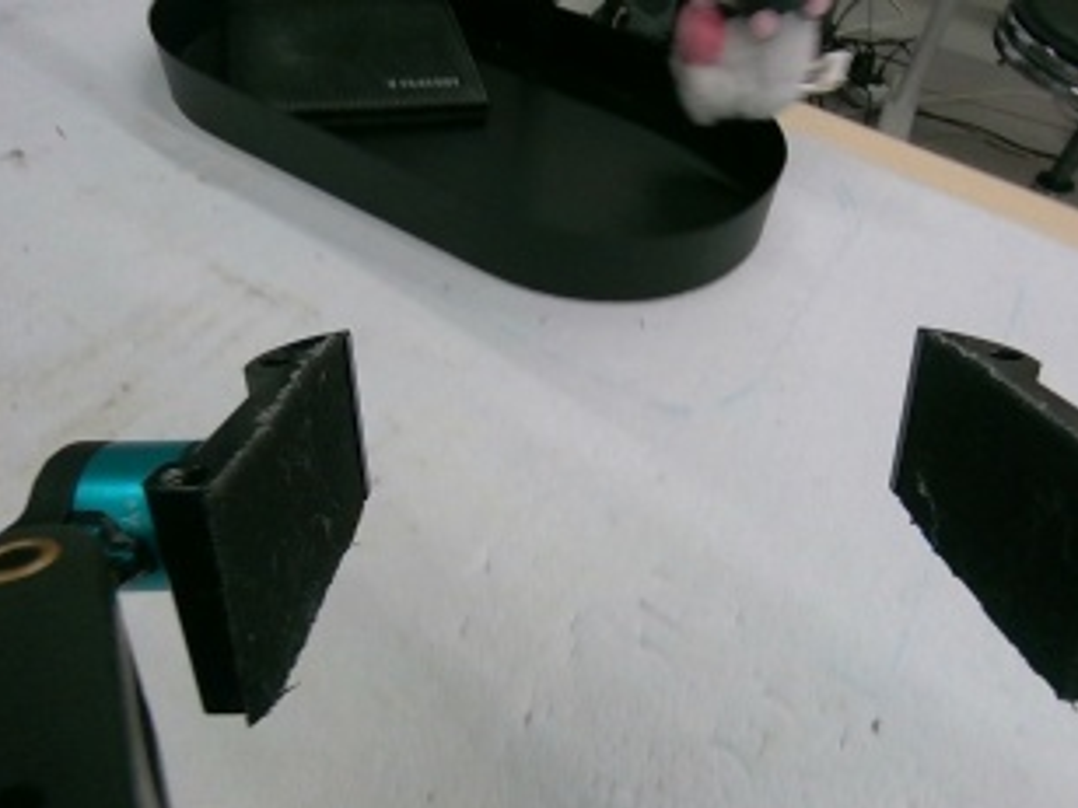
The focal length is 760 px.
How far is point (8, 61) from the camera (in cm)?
34.9
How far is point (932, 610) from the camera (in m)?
0.212
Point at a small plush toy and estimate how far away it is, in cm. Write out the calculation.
Location: (743, 40)
Endpoints: (673, 62), (813, 62)
Span in the image = 813 - 673 = 140 px
True span ≈ 5.4 cm
Depth = focal length · true span / span in the image = 760 · 5.4 / 140 = 29.3 cm
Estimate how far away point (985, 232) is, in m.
0.336
